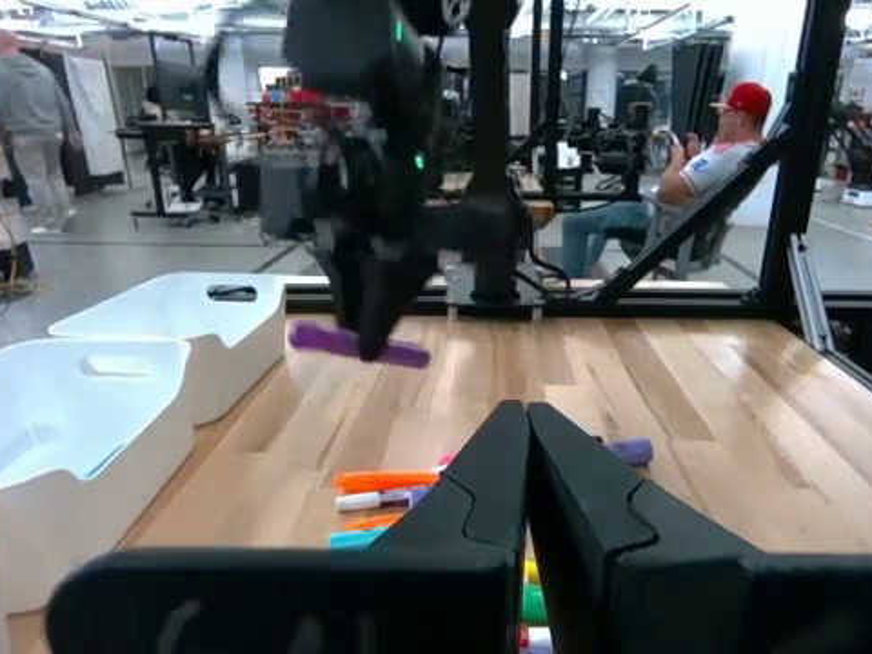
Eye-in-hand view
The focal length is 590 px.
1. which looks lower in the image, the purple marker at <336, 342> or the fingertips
The fingertips are lower in the image.
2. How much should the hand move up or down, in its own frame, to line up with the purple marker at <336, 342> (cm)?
You'd move 8.9 cm down.
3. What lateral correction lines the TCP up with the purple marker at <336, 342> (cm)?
Around 10.9 cm left.
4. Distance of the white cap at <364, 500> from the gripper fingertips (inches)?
Around 12.2 in, I'd say.
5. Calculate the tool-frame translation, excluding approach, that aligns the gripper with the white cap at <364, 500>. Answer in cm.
It's 8.8 cm left and 18.4 cm down.
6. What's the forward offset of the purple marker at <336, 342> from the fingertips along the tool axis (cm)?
That'd be 28.1 cm.
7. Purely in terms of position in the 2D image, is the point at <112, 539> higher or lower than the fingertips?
In the 2D image, the point at <112, 539> appears lower than the fingertips.
